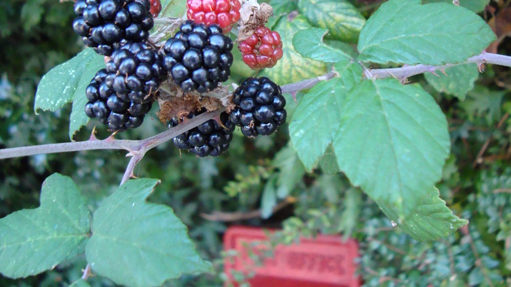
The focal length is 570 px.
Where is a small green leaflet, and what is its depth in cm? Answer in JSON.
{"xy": [392, 141], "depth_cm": 15.7}
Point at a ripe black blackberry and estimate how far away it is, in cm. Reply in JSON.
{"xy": [198, 57], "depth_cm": 16.7}
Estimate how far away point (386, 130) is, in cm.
16.0
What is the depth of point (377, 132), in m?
0.160
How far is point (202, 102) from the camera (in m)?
0.186
